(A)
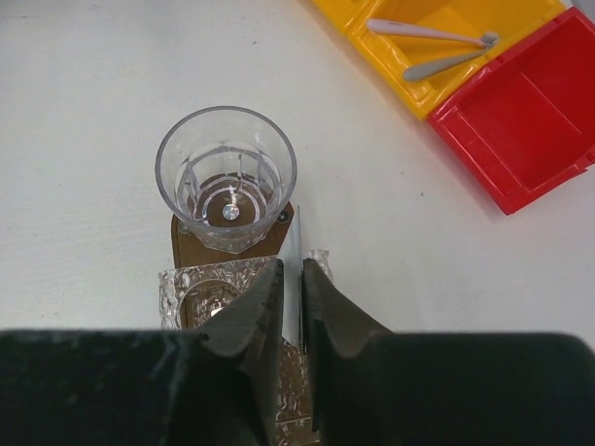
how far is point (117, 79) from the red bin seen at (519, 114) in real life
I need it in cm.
42.5
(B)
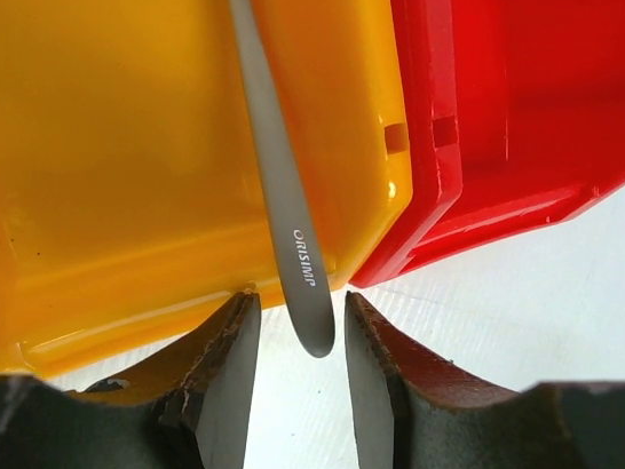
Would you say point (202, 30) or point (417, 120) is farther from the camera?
point (202, 30)
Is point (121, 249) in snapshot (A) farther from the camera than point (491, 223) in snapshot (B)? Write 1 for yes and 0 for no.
1
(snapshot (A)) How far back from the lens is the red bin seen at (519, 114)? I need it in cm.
41.5
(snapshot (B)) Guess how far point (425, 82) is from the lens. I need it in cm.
11.1
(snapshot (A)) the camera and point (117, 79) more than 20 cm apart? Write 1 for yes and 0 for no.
1
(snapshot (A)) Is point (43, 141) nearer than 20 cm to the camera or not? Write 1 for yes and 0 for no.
0
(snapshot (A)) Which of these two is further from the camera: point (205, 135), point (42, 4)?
point (42, 4)
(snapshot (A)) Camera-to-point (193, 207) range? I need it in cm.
29.0
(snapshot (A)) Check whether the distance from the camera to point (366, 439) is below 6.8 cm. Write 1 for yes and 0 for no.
1
